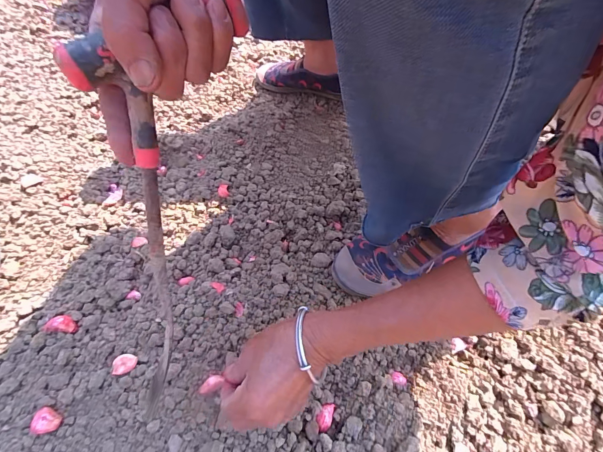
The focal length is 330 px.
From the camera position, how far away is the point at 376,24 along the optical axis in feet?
0.408

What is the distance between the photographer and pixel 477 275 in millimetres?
230

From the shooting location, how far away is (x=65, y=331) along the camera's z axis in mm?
434

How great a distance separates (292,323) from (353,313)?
5.6cm

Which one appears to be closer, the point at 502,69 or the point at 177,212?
the point at 502,69

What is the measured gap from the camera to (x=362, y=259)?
1.404ft

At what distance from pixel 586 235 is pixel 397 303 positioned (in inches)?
5.09

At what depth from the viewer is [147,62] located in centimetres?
18.4

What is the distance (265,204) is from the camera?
523 mm

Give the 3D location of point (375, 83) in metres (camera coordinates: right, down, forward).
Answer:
(0.035, -0.068, 0.152)

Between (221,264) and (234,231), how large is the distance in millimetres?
61

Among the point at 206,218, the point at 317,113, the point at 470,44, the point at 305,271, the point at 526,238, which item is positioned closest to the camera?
the point at 470,44

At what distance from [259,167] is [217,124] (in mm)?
154

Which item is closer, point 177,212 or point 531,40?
point 531,40

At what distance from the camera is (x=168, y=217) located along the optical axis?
525 millimetres

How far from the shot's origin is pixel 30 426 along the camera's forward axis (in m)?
0.380

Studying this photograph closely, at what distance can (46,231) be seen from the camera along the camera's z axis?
1.760ft

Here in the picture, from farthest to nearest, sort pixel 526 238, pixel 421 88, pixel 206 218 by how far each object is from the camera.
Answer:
pixel 206 218
pixel 526 238
pixel 421 88

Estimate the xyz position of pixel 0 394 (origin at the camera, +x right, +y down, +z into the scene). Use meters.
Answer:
(-0.367, 0.204, 0.410)

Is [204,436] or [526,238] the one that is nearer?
[526,238]

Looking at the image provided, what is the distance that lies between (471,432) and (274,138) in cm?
50.8

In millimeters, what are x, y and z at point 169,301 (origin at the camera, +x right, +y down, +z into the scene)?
(-176, 99, 440)

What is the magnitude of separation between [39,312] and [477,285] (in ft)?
1.767
